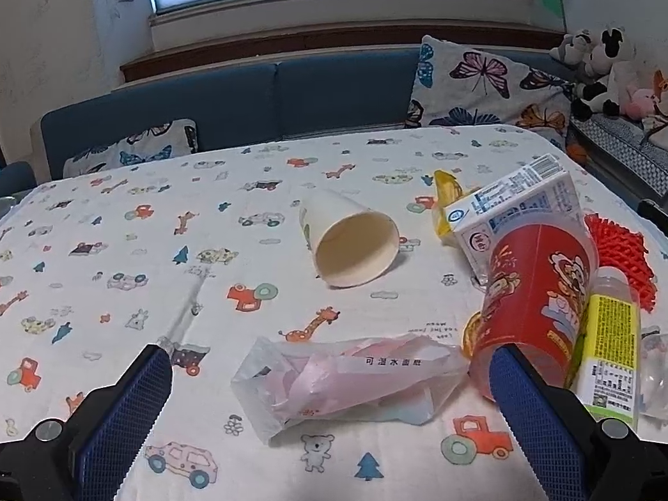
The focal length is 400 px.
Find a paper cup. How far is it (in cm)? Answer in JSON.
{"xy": [351, 239], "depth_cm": 32.0}
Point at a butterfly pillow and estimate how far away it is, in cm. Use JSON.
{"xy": [461, 86], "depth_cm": 116.6}
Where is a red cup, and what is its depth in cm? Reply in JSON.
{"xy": [543, 256], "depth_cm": 21.6}
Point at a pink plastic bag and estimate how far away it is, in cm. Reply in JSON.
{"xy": [404, 377], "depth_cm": 19.5}
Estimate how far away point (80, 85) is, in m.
1.37
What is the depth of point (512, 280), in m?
0.21
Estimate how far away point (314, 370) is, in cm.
18.5
